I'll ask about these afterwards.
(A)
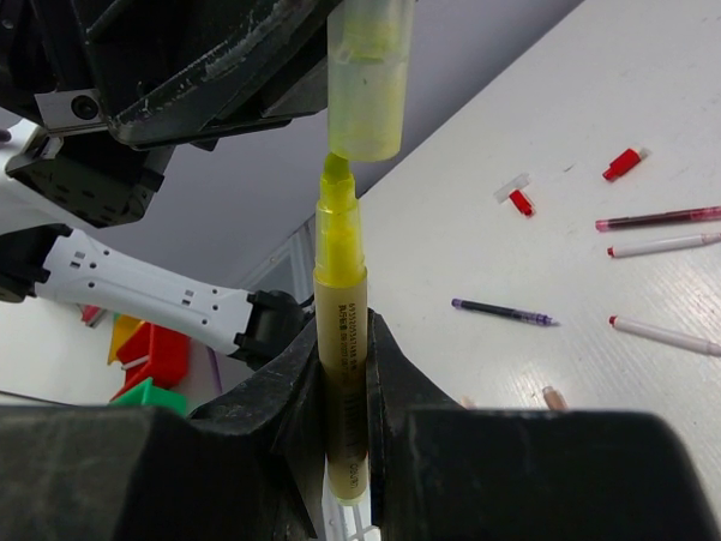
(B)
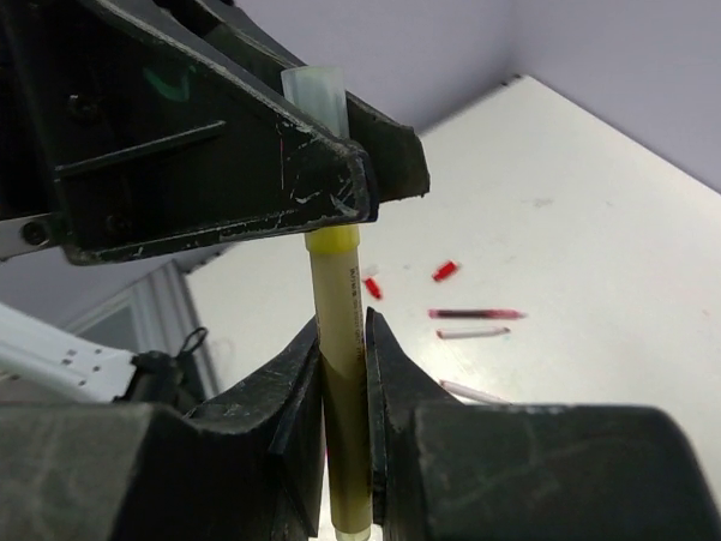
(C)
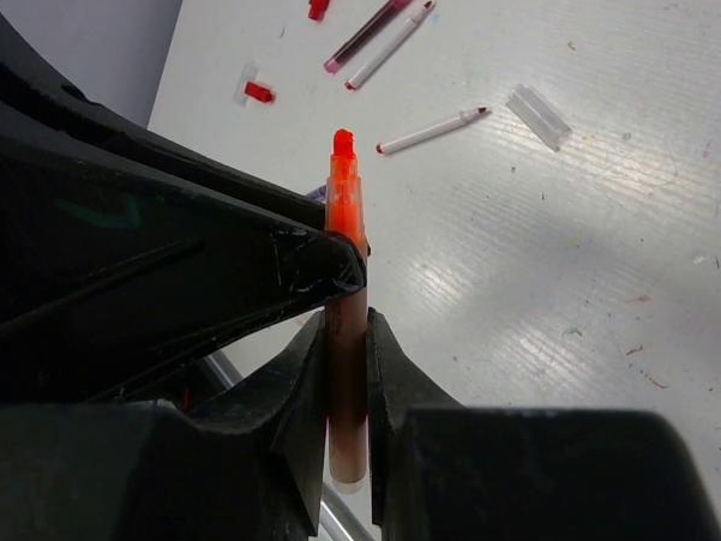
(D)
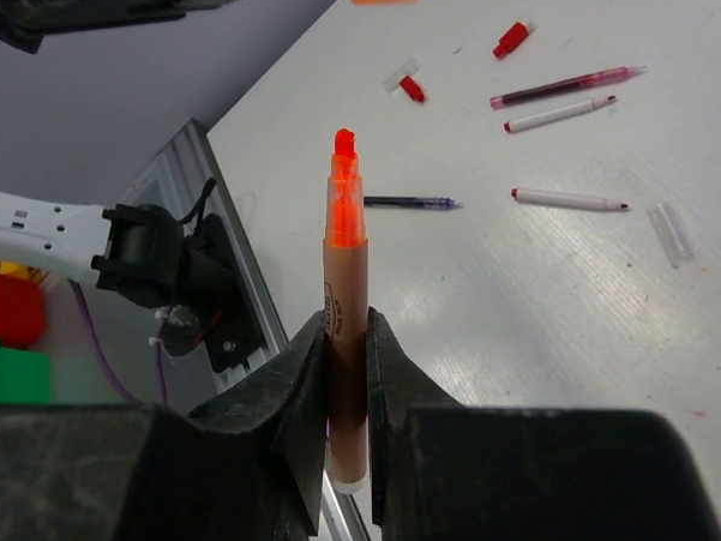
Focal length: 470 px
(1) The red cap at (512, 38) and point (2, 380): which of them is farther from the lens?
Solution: Point (2, 380).
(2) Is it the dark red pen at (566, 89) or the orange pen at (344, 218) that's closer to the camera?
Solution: The orange pen.
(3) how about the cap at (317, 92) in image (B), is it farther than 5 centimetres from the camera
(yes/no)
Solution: Yes.
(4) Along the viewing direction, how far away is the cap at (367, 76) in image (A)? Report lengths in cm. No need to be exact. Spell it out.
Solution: Seven centimetres.
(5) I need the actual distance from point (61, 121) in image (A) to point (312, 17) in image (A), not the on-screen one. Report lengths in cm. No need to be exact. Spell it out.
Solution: Eight centimetres.
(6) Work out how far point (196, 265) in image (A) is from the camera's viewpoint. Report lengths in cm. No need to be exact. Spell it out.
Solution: Eighty-four centimetres.
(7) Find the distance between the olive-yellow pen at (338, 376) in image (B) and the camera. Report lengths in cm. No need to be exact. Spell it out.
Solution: Eleven centimetres.
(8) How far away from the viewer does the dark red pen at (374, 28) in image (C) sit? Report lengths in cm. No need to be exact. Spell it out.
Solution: Thirty-six centimetres.
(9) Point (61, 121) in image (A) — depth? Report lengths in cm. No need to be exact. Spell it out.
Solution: Twelve centimetres.
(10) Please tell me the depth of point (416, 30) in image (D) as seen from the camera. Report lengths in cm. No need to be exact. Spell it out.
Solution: Fifty-one centimetres.
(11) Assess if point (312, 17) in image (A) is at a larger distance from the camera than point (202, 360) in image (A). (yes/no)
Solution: No.
